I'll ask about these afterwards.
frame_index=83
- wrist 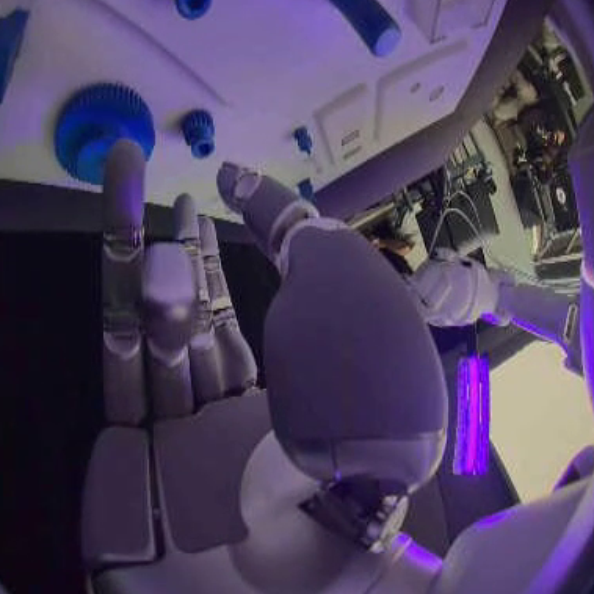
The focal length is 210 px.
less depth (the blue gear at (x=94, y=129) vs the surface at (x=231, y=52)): The blue gear at (x=94, y=129).
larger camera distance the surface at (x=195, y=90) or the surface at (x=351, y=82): The surface at (x=351, y=82).
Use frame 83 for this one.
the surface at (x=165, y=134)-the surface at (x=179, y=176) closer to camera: The surface at (x=165, y=134).
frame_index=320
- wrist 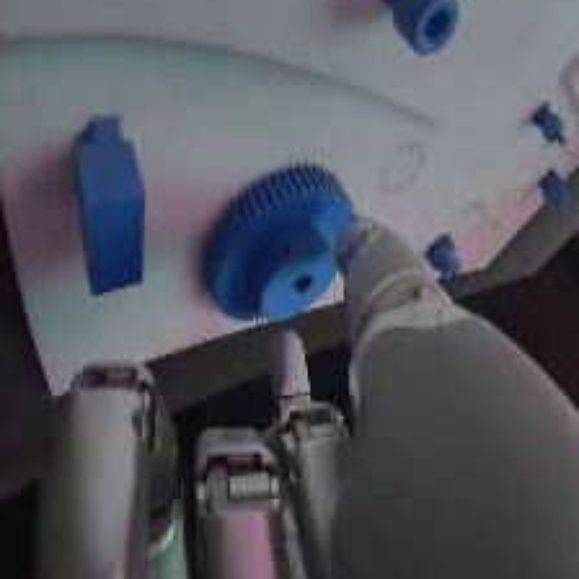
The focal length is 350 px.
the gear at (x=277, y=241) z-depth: 13 centimeters.
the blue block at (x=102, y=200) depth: 7 centimeters.
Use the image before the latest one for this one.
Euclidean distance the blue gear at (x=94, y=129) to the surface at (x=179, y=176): 10 centimeters.
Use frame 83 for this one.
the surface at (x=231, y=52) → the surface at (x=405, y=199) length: 148 centimeters.
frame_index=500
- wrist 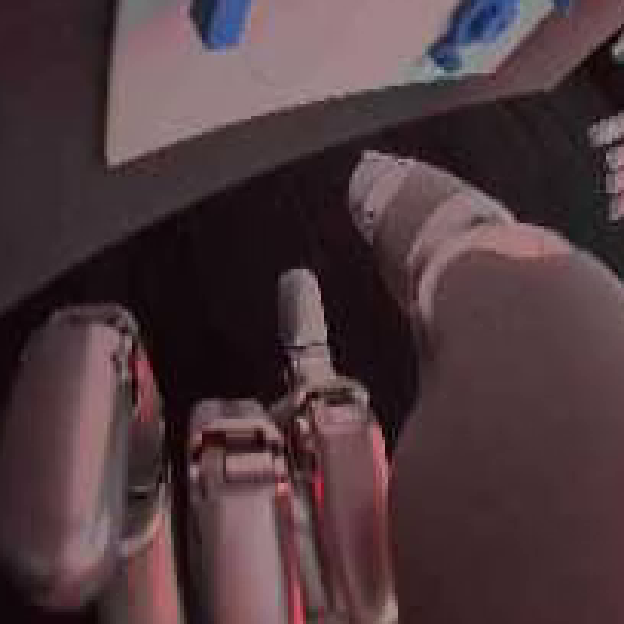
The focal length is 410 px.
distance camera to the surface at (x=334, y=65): 23 centimeters.
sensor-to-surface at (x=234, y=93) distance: 20 centimeters.
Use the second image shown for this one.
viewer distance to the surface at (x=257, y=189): 12 centimeters.
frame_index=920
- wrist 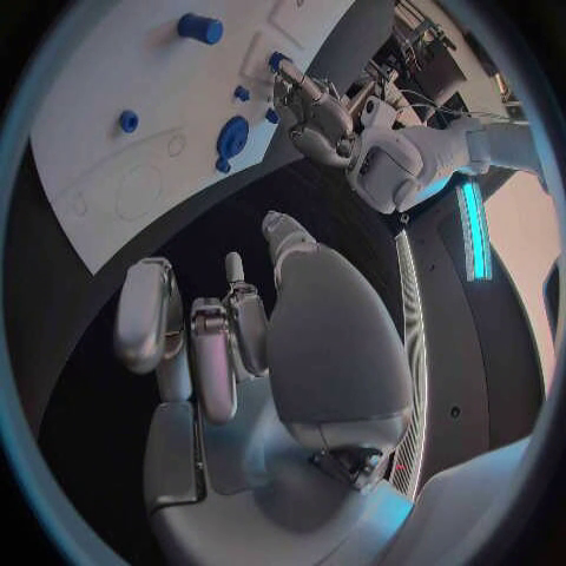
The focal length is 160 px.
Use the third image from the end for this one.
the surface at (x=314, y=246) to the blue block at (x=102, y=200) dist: 8 centimeters.
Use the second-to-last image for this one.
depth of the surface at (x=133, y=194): 22 centimeters.
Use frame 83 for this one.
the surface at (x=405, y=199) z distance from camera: 128 centimeters.
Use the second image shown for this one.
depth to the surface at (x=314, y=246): 13 centimeters.
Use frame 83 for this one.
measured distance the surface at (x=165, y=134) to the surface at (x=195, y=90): 3 centimeters.
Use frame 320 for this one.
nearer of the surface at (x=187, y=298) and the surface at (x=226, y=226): The surface at (x=226, y=226).
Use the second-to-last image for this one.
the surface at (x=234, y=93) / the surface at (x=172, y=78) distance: 4 centimeters.
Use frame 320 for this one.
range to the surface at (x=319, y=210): 13 centimeters.
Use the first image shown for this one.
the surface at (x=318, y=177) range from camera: 30 centimeters.
